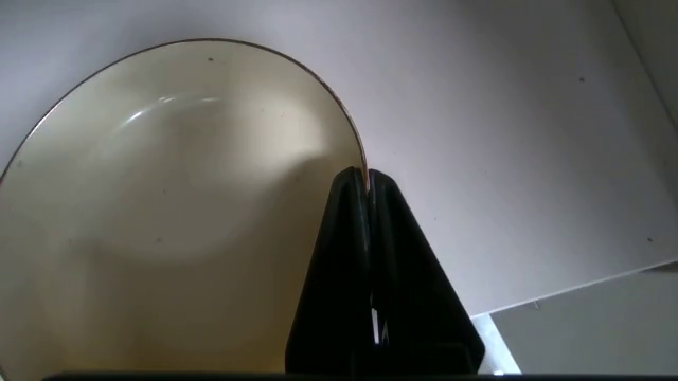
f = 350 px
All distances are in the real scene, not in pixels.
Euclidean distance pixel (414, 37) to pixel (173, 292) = 6.6 inches.
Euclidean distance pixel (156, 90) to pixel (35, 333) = 4.5 inches.
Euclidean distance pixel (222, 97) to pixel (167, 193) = 2.1 inches.
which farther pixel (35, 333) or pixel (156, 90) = Pixel (156, 90).
